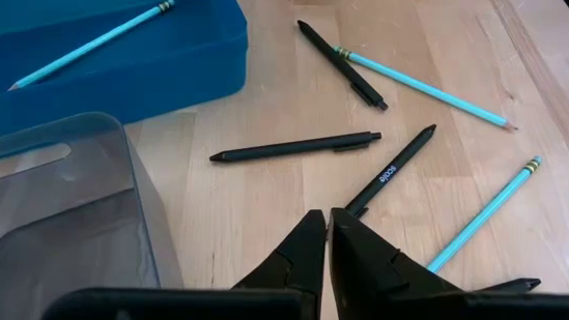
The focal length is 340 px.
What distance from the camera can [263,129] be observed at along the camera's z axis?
0.298m

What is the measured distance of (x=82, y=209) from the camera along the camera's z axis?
0.851 ft

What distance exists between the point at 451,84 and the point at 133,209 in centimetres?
30.9

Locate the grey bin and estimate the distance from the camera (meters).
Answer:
(56, 214), 0.257 meters

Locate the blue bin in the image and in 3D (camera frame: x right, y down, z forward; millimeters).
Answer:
(185,63), at (-78, -76, 269)

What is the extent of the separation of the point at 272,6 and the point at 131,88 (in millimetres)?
200

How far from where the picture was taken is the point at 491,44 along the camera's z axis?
0.356m

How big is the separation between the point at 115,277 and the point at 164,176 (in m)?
0.082

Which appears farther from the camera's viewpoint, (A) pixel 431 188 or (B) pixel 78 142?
(A) pixel 431 188

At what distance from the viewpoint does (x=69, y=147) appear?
0.218m

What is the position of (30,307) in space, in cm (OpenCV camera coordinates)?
(-16.7, 9.7, 22.3)

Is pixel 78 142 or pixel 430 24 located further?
pixel 430 24

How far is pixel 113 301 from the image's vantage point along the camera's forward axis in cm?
3.5

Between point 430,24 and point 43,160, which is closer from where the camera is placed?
point 43,160

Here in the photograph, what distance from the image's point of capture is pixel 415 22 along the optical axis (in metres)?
0.375

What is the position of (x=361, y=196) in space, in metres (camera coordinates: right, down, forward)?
(0.059, 0.028, 0.255)

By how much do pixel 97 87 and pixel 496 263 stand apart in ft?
1.061

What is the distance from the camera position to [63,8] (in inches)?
14.38

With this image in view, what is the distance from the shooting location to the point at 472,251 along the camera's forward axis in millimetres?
238
